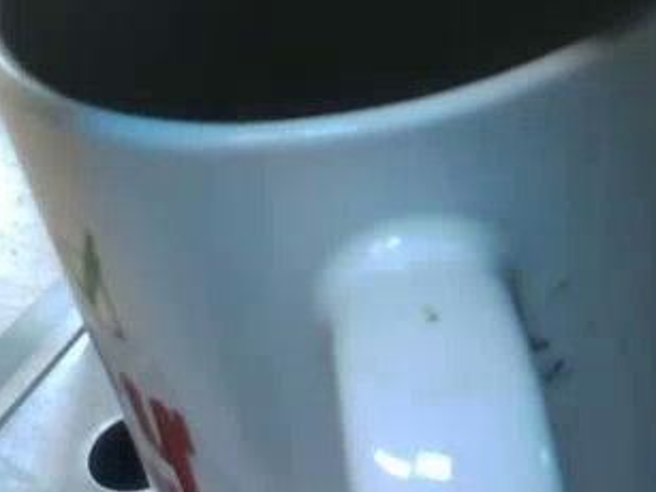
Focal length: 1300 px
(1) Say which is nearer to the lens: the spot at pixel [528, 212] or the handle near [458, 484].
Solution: the handle near [458, 484]
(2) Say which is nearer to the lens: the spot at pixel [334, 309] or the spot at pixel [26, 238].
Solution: the spot at pixel [334, 309]
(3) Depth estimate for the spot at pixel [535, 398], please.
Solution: The camera is 10.2cm from the spot at pixel [535, 398].
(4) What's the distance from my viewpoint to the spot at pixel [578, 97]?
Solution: Roughly 11.5cm from the viewpoint.
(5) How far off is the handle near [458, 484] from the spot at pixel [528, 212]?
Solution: Straight line: 3.2cm.
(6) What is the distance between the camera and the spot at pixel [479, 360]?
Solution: About 10.3cm from the camera.
